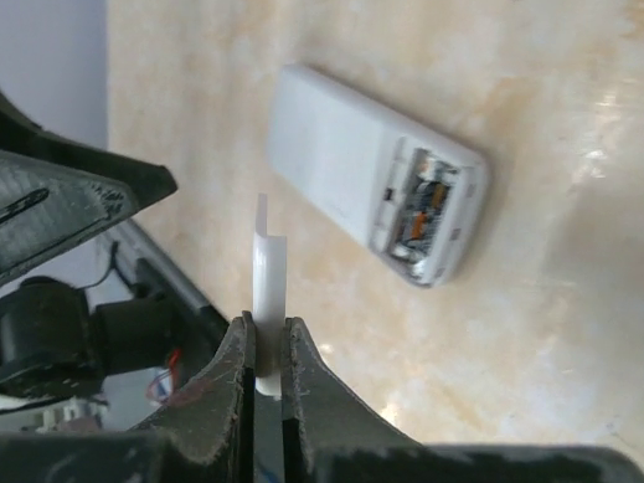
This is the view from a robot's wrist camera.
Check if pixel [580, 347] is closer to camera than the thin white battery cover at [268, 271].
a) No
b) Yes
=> a) No
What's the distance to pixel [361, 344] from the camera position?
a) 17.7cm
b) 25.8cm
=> b) 25.8cm
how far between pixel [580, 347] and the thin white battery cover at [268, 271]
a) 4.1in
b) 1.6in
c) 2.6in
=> a) 4.1in
